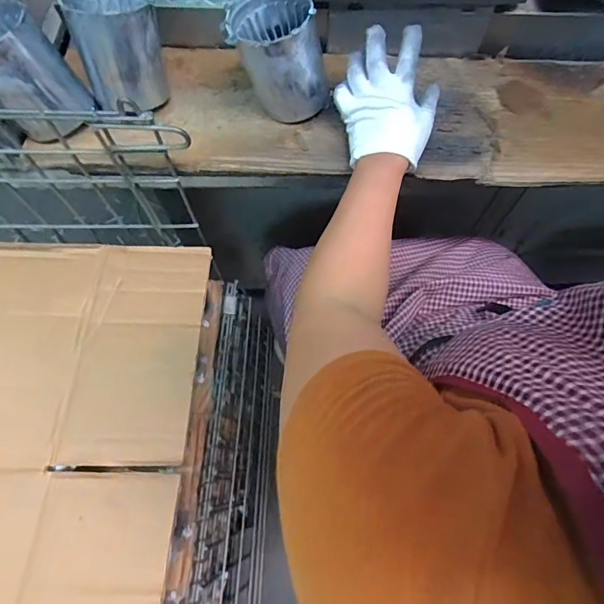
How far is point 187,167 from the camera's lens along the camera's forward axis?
1.673 ft

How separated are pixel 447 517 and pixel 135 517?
18.52 inches

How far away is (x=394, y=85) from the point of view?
461 millimetres

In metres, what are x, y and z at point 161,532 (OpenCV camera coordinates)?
(-0.149, 0.246, 0.514)

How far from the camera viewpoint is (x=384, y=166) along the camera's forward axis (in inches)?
18.15

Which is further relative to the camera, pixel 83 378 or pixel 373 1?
pixel 83 378

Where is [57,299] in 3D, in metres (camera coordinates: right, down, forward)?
(-0.321, -0.008, 0.614)

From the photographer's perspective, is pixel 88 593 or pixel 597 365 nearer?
pixel 597 365

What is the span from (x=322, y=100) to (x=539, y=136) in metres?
0.268

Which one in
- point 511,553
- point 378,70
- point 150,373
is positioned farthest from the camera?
point 150,373

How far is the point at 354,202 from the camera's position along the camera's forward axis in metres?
0.433

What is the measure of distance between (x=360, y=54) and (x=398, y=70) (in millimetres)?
56

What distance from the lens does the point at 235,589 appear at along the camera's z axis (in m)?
0.859

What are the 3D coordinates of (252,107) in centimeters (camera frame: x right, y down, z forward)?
(-6.0, -24.4, 53.6)

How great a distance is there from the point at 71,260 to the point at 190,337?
8.02 inches

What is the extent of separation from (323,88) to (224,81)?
0.143m

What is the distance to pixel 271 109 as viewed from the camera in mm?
520

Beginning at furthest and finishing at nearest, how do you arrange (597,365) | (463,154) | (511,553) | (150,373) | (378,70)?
(150,373) > (463,154) > (378,70) > (597,365) > (511,553)

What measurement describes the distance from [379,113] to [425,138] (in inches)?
2.29

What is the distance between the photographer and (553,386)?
0.690ft

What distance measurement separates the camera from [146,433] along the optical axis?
55.8cm

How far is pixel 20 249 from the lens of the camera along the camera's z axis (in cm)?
63.5
